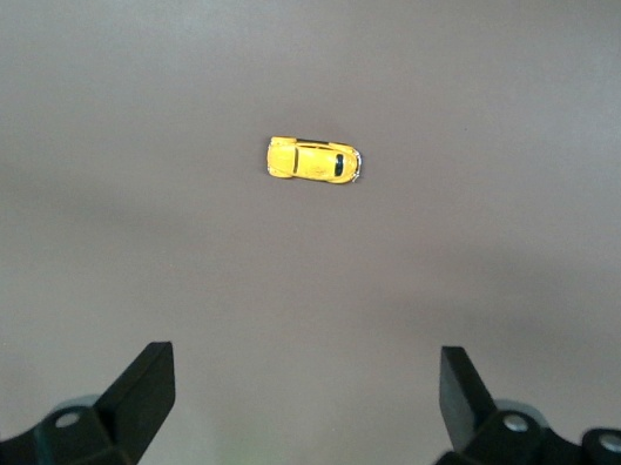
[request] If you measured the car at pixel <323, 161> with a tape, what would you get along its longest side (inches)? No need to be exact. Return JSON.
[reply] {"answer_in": 4}
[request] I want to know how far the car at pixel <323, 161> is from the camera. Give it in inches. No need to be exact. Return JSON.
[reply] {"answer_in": 20}
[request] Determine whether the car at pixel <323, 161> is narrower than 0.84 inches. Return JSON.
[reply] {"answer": false}
